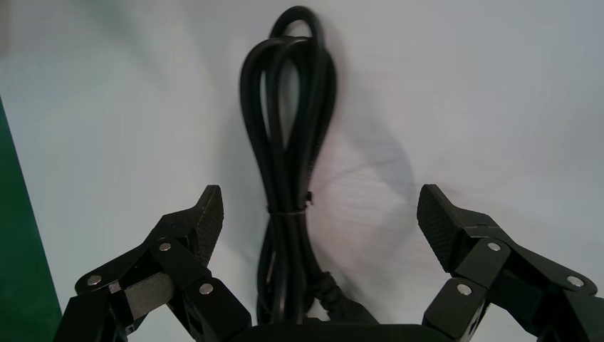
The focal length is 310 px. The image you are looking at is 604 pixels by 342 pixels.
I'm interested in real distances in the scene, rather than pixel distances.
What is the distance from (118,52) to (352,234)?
8.01 inches

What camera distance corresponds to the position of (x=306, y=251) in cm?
17.4

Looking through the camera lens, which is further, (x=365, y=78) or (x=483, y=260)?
(x=365, y=78)

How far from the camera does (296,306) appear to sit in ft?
0.579

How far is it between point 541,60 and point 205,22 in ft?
0.582

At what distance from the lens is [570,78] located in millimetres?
132

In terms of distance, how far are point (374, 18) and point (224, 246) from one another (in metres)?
0.175

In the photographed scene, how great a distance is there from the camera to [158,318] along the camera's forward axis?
0.891ft

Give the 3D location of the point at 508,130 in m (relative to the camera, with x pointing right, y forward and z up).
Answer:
(0.097, 0.145, 0.021)

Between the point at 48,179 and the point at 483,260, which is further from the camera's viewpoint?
the point at 48,179

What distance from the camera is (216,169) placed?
210 millimetres

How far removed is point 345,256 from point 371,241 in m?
0.020

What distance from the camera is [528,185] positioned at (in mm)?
147

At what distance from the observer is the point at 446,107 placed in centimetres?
15.2

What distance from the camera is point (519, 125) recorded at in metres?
0.143

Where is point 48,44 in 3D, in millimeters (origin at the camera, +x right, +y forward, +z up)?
(-197, 239, 101)

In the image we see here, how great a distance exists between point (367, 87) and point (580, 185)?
108mm

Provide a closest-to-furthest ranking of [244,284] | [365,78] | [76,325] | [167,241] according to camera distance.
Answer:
[76,325] < [167,241] < [365,78] < [244,284]

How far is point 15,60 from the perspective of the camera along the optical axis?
25.6 cm

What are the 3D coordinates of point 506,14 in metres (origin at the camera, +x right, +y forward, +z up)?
(0.090, 0.135, 0.071)

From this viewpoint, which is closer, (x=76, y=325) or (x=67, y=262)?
(x=76, y=325)

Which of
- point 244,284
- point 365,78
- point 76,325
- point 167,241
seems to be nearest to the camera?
point 76,325

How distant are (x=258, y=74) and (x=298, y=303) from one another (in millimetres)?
128
